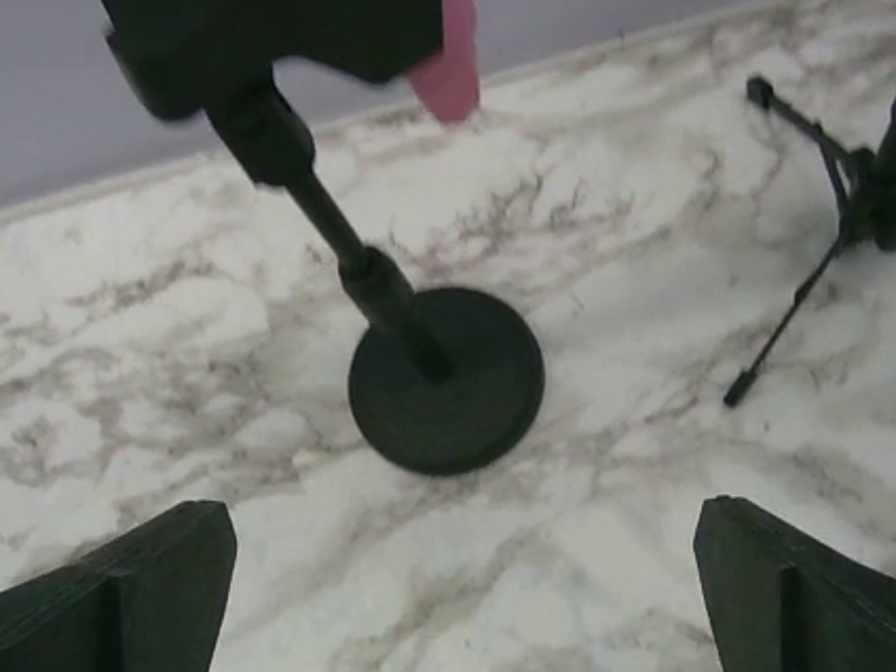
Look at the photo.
Input: Tell me the sideways distance I'd have to cover to line up with the tripod stand located at [878, 195]. Measure in centimeters. A rough figure will do.
Output: Right 19 cm
Input: How far does the hand have to reach forward to get level with the tripod stand located at [878, 195] (centimeters)? A rough figure will do.
Output: 24 cm
Input: What's the horizontal offset of the clip stand located at [210, 11] from the tool tip in this view (centimeters)? A rough figure will do.
Output: Left 6 cm
Input: how far till the fingertips are even with the clip stand located at [210, 11]
Measure in centimeters. A rough figure will do.
Output: 12 cm
